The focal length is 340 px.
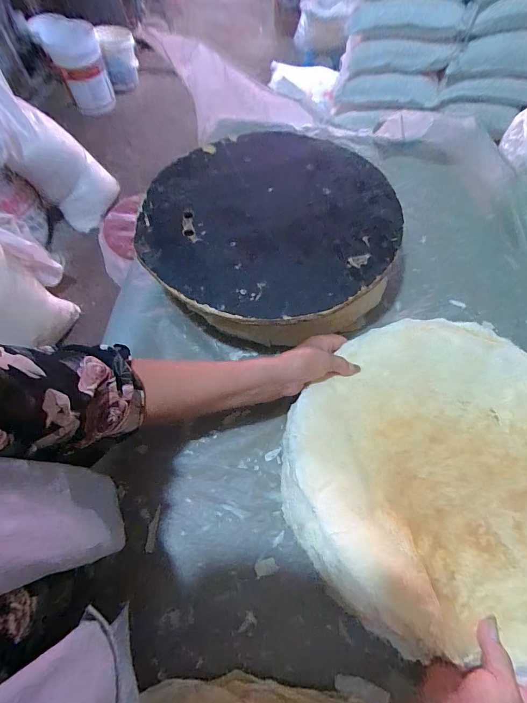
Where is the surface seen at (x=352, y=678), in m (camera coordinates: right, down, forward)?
(0.092, 0.339, 0.350)

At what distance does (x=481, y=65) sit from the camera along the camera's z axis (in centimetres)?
140.1

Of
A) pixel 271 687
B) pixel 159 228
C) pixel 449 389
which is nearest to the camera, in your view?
pixel 271 687

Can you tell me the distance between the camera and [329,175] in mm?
564

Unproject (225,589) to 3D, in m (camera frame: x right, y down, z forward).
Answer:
(-0.045, 0.279, 0.395)

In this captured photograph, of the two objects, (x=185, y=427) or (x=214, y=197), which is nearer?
(x=185, y=427)

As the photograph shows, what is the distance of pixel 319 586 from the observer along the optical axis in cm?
39.4

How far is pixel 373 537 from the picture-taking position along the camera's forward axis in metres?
0.33

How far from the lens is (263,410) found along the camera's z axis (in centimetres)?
49.0

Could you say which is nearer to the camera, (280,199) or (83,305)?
(280,199)

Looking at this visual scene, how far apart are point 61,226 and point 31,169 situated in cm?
27.3

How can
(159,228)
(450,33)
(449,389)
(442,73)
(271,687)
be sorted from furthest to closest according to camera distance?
1. (442,73)
2. (450,33)
3. (159,228)
4. (449,389)
5. (271,687)

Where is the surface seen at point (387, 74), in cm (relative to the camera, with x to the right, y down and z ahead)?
(52.8, -117.4, 143.1)

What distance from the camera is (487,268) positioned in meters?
0.62

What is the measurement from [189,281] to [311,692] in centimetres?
48.3

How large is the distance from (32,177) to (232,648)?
2.02 m

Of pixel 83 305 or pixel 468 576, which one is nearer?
pixel 468 576

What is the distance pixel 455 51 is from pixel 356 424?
5.622 ft

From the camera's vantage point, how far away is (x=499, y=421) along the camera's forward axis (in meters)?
0.41

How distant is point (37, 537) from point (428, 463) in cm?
39.5

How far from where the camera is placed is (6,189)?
139.7cm

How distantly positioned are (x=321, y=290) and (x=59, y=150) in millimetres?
1700

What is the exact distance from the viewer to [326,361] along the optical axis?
0.42 metres
